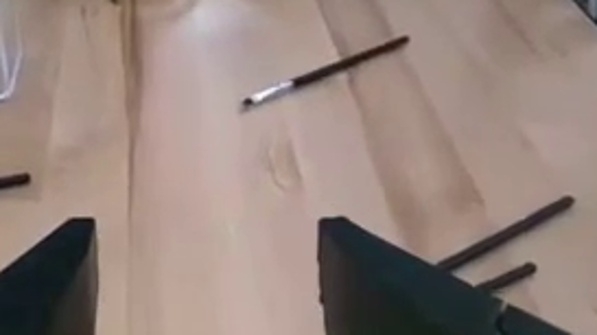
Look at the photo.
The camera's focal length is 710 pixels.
Quick one: depth of the spot at pixel column 355, row 29 in cm?
=> Its depth is about 51.7 centimetres.
From where this photo was taken, how far away is the spot at pixel column 412, row 215 in cm?
=> Around 38.5 centimetres.
Find the distance between the spot at pixel column 475, row 123 and the camera. (in cm)
=> The camera is 45.1 centimetres from the spot at pixel column 475, row 123.
the spot at pixel column 219, row 90 further from lens than the spot at pixel column 180, row 244
=> Yep.
Estimate how far the spot at pixel column 114, row 84 lies from the spot at pixel column 219, row 90 in the physical scene. (in cm)
=> About 6.7 centimetres.
Find the real distance, not the image one, between the spot at pixel column 475, row 123 and the spot at pixel column 29, row 79. (in cm)
=> Close to 27.5 centimetres.
